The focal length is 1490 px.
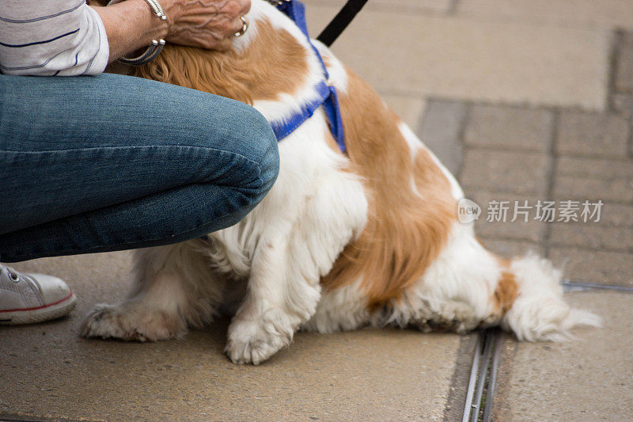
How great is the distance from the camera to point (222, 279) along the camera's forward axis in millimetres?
5160

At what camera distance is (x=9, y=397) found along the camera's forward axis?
13.6 ft

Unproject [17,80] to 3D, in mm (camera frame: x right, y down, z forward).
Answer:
(-700, -306, 3498)

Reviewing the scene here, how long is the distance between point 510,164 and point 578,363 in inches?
126

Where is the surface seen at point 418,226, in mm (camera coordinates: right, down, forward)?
(352, 54, 5125)

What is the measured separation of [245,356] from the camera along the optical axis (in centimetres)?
465

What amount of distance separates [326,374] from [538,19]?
310 inches

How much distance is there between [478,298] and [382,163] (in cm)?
59

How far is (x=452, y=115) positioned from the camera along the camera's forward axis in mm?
8937

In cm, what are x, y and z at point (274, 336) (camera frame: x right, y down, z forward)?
(-13, 39, 464)

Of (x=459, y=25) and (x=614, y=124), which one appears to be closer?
(x=614, y=124)

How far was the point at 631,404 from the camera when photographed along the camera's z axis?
14.3ft

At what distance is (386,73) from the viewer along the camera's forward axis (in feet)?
33.1

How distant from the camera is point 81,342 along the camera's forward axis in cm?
486

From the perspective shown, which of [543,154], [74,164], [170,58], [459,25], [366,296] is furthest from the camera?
[459,25]

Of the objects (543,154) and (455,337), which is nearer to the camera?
(455,337)

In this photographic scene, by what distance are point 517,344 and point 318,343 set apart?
26.9 inches

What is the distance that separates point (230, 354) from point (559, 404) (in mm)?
1048

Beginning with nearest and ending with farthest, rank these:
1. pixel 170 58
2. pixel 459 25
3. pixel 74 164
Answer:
pixel 74 164 → pixel 170 58 → pixel 459 25

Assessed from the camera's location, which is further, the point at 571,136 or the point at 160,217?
the point at 571,136

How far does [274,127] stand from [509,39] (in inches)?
279

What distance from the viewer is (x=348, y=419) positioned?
4152 millimetres

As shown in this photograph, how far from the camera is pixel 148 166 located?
150 inches
